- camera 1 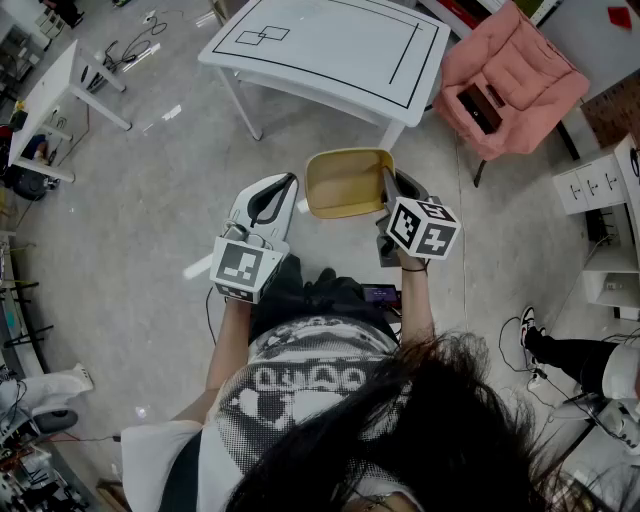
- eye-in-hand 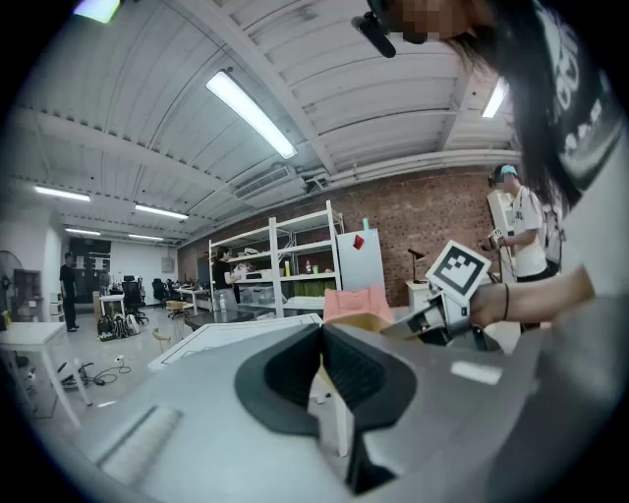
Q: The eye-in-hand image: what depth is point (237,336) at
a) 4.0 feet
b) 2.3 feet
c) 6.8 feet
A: b)
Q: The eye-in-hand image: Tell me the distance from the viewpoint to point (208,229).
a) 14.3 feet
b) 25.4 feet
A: a)
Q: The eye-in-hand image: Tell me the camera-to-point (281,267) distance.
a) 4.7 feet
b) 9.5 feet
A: b)
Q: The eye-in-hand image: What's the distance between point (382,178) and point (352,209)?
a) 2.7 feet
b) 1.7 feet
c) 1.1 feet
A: a)
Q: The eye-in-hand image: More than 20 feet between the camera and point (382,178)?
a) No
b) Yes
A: a)
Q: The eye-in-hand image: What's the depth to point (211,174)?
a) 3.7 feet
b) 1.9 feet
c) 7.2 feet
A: c)
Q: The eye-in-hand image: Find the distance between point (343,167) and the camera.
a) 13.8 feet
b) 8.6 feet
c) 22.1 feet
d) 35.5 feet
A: b)
